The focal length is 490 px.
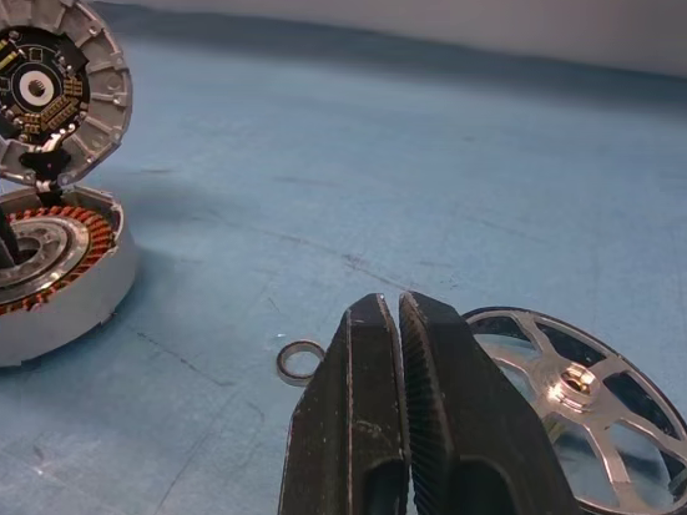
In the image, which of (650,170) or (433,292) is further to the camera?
(650,170)

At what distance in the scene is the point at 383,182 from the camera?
317 millimetres

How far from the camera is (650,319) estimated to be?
0.228 metres

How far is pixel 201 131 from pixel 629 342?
12.00 inches

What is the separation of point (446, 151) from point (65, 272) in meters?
0.253

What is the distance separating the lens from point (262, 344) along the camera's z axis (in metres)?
0.213

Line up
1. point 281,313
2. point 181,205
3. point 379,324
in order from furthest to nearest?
1. point 181,205
2. point 281,313
3. point 379,324

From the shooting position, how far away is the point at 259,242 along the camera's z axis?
26.8cm

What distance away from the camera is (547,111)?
1.315 feet

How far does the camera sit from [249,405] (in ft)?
0.622

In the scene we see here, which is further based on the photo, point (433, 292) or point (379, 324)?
point (433, 292)

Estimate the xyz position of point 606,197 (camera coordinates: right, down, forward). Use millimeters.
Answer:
(163, -37, 306)

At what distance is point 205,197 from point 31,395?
0.479ft

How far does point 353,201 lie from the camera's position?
0.299m

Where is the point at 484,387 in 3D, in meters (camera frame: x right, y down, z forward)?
(0.020, 0.018, 0.070)

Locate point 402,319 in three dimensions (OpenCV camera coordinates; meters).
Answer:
(0.011, 0.012, 0.093)

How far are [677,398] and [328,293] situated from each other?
15.0 centimetres

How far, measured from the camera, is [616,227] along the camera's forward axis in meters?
0.283

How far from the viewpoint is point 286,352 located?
8.25 inches

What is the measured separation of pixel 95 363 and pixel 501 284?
0.620ft

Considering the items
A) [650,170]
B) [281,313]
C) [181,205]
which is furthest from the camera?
[650,170]

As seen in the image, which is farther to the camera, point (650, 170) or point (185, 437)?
point (650, 170)

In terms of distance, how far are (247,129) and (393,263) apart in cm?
18.2
